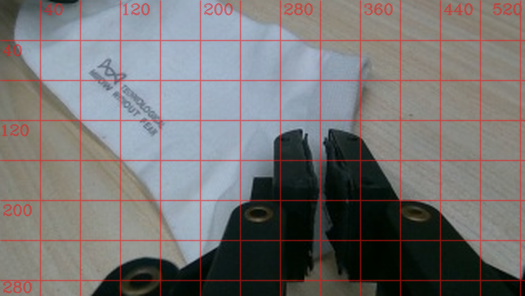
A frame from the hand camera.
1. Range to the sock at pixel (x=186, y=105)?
Approx. 135mm
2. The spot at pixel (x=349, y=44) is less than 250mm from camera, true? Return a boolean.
True
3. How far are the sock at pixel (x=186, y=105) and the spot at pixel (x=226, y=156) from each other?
Approx. 29mm
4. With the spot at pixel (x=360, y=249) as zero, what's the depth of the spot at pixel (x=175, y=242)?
Approx. 43mm
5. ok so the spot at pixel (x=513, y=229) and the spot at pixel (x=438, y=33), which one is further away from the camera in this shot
The spot at pixel (x=438, y=33)
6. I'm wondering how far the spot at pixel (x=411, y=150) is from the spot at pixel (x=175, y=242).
Approx. 84mm
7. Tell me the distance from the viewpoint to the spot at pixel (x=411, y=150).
Approx. 115mm
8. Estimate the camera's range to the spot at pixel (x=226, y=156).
Approx. 121mm
